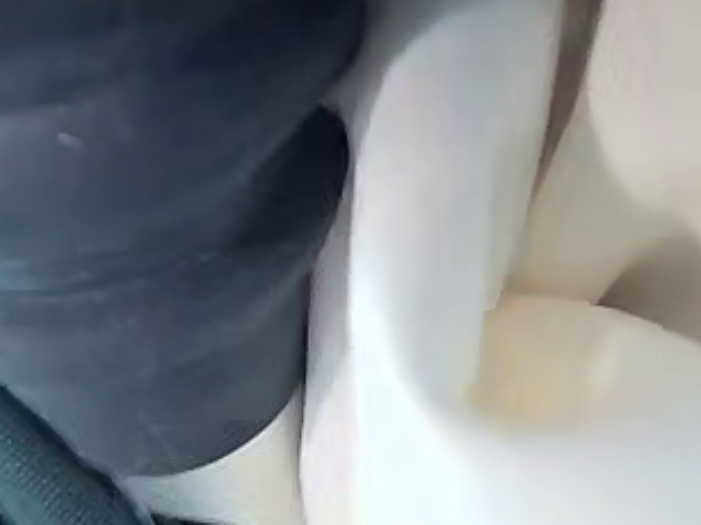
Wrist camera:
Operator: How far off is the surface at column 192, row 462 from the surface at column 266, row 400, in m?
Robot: About 0.010 m
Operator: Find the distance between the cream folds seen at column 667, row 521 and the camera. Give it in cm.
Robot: About 6.2 cm
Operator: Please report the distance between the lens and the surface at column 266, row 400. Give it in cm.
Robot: About 7.6 cm
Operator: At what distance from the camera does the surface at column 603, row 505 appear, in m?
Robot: About 0.062 m
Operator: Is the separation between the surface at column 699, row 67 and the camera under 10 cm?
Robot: Yes
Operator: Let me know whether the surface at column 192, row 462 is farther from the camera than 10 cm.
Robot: No
